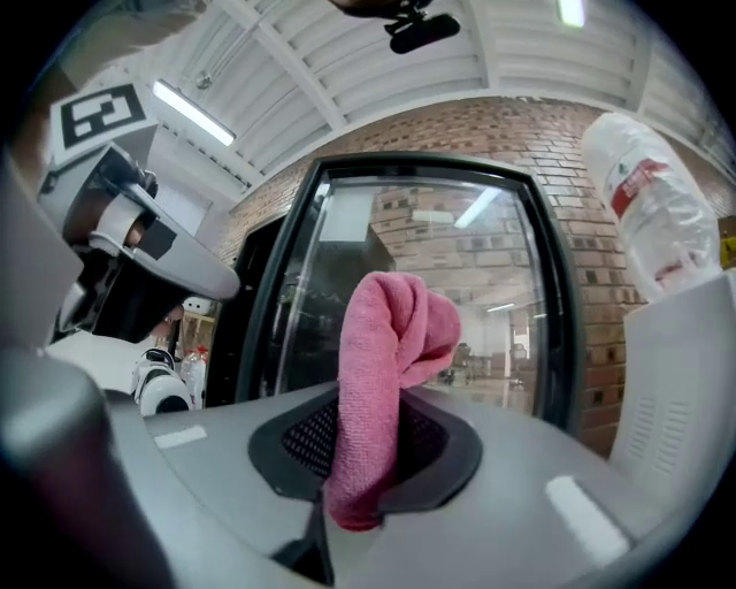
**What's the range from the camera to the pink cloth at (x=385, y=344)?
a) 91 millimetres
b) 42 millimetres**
a

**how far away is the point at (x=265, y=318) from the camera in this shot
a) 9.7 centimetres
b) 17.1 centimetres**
b

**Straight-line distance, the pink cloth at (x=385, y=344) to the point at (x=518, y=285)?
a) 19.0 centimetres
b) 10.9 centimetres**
a

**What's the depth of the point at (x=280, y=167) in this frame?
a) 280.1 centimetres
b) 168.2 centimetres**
b

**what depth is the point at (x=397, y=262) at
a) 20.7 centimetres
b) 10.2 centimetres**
a

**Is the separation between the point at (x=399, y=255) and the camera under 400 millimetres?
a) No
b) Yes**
b

